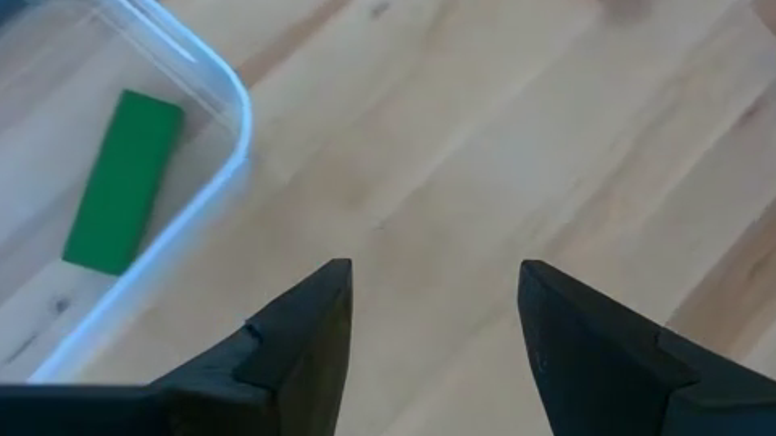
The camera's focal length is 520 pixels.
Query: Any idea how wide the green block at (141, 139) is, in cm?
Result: 2.7 cm
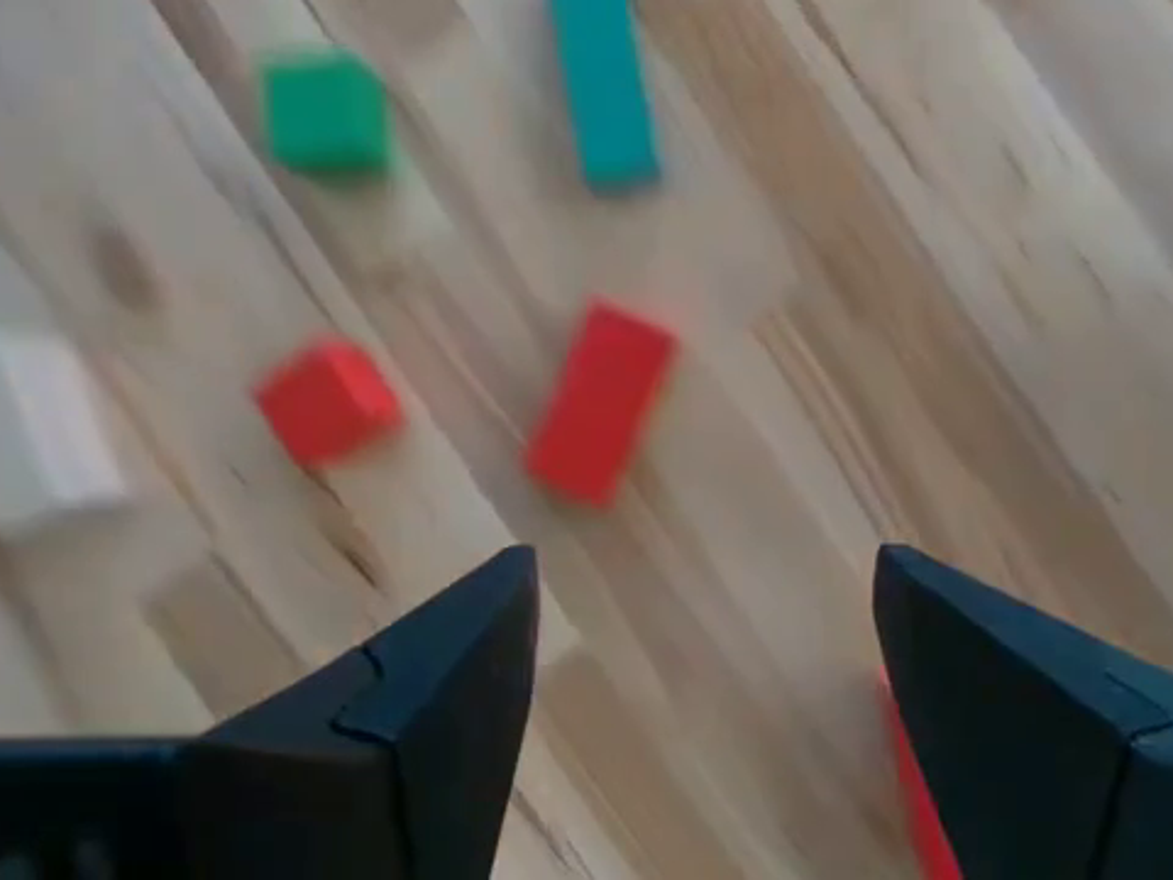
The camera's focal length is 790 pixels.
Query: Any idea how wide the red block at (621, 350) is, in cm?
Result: 3.0 cm
